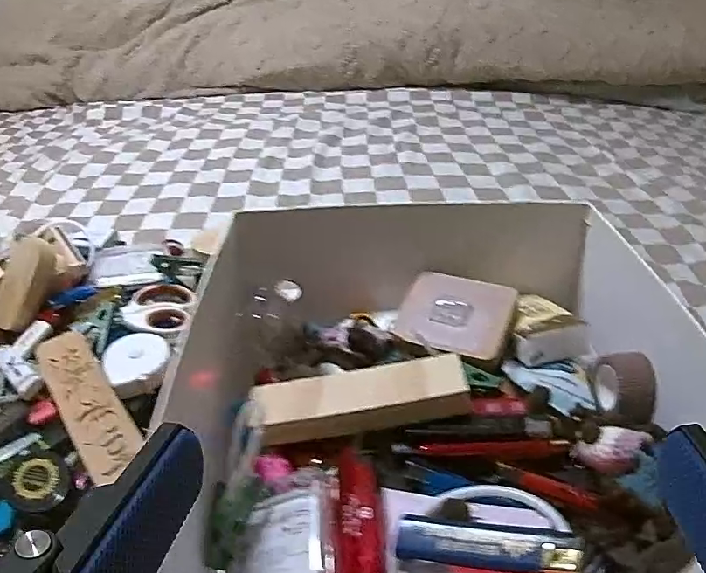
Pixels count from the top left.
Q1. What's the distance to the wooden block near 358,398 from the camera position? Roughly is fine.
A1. 0.29 m

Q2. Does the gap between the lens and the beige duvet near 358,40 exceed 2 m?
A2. no

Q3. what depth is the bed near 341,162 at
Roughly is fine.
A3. 0.71 m

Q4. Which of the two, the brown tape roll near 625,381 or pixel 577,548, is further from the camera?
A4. the brown tape roll near 625,381

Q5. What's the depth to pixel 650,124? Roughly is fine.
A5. 0.85 m

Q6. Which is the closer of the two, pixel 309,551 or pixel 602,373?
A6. pixel 309,551

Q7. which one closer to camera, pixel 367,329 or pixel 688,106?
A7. pixel 367,329

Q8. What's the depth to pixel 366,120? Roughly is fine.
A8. 0.85 m

